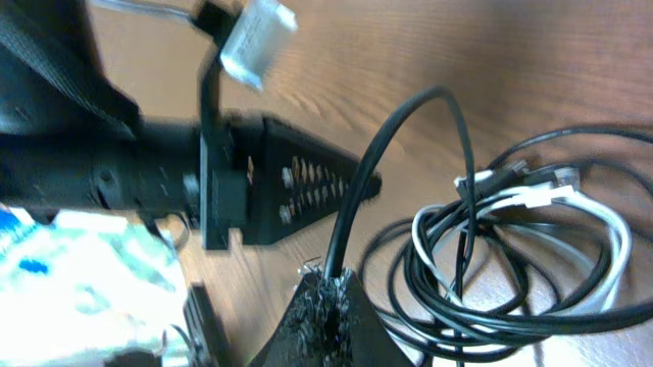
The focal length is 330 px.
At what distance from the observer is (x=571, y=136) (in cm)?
21.3

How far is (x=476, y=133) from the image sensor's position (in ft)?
0.869

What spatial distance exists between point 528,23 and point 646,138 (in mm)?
121

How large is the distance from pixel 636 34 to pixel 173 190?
11.19 inches

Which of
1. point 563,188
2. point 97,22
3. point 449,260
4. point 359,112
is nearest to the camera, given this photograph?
point 563,188

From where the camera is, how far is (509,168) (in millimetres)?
230

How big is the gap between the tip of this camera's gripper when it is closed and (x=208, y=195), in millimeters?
87

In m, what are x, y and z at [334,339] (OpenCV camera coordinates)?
(0.002, 0.031, 0.064)

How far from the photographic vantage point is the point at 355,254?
13.41 inches

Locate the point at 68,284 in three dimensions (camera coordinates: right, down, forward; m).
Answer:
(-0.688, 0.278, 0.885)

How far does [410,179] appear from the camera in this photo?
30.7 cm

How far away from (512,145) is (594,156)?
5.0 cm

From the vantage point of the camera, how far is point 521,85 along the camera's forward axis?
24.6 centimetres

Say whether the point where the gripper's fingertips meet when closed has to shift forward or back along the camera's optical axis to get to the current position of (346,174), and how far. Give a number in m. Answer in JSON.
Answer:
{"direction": "forward", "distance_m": 0.107}

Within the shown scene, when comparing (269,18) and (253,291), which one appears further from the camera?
(253,291)

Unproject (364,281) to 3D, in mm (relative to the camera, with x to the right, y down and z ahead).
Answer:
(40, 98, 324)

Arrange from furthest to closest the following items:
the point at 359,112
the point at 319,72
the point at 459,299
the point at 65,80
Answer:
the point at 319,72 > the point at 359,112 > the point at 459,299 > the point at 65,80

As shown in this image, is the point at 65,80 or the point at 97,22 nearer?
the point at 65,80

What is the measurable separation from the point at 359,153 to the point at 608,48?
22.0 centimetres

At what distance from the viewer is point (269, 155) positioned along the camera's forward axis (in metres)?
0.171

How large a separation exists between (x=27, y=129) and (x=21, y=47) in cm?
3.8

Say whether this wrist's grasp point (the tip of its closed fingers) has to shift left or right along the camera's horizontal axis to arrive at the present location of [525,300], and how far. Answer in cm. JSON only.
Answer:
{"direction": "right", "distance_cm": 13.2}

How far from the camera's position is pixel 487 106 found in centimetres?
26.4

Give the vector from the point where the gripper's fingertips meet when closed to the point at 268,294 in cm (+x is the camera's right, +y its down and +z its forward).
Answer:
(-7.5, 11.9, 35.9)

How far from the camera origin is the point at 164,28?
754mm

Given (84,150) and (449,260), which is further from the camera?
(449,260)

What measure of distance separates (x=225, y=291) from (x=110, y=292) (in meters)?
0.609
